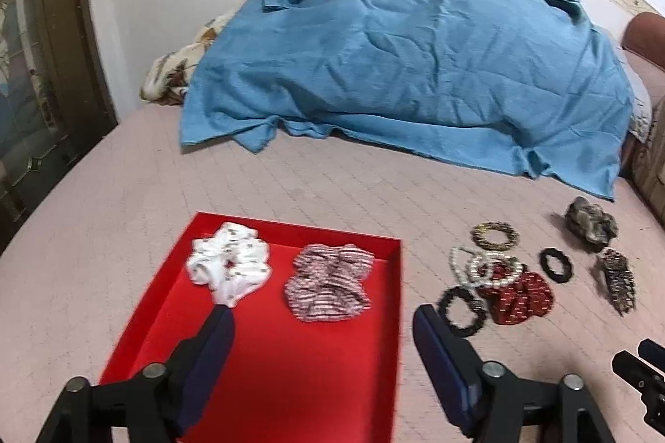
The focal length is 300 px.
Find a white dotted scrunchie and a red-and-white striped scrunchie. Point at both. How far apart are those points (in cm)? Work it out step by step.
White dotted scrunchie: pixel (231, 265), depth ~ 28.5 cm
Red-and-white striped scrunchie: pixel (328, 289), depth ~ 26.6 cm
Offset across the image ~ 9.8 cm
Depth offset = 28.5 - 26.6 = 1.9 cm
Total distance = sqrt(offset across the image**2 + depth offset**2) = sqrt(9.8**2 + 1.9**2) = 10.0 cm
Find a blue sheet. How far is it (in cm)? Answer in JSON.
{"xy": [401, 65], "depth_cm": 44.8}
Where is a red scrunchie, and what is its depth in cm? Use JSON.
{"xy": [520, 299], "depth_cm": 25.7}
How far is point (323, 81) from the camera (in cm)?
48.4
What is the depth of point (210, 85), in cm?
53.1
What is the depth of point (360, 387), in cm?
22.2
